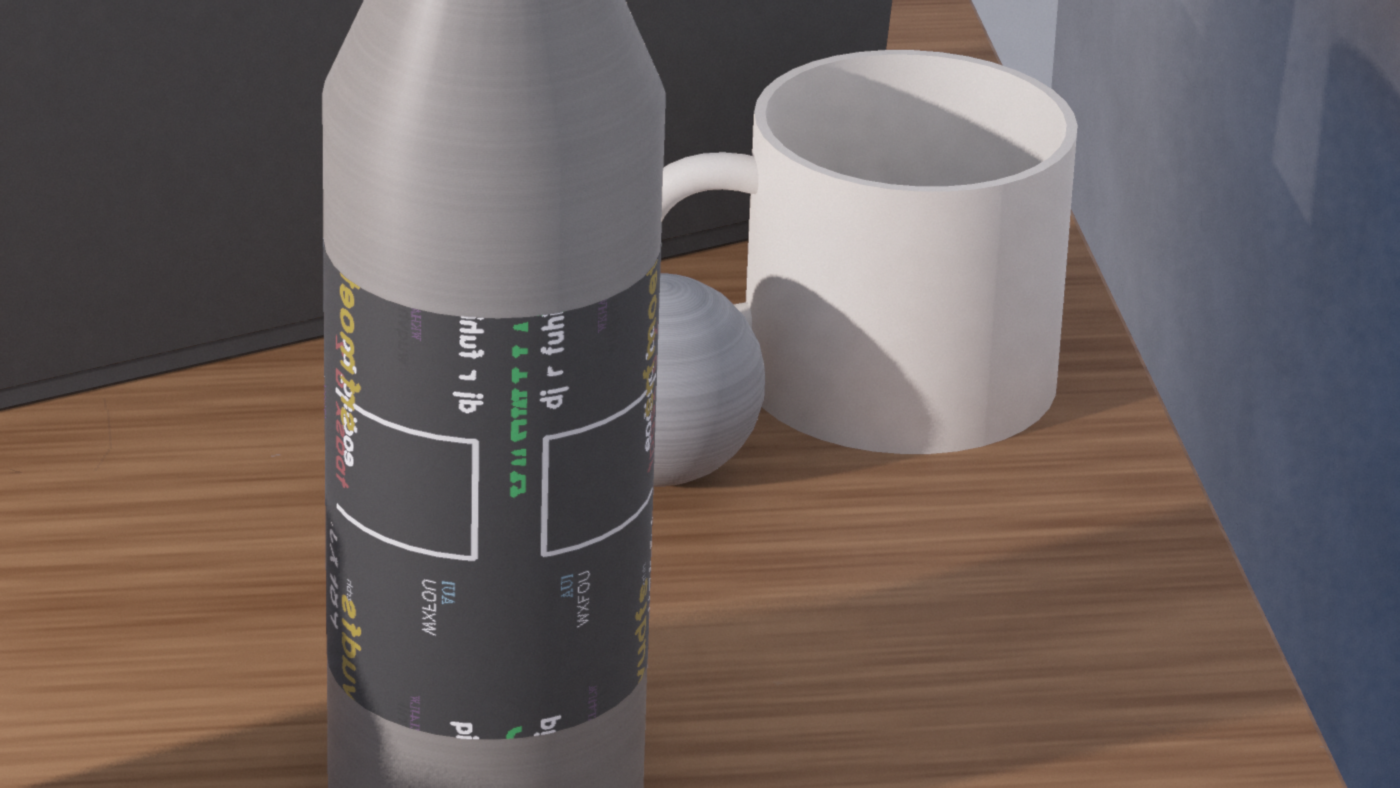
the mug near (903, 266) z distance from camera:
1.24 metres.
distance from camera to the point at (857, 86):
1.31 metres.
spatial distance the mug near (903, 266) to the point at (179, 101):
0.20 metres.
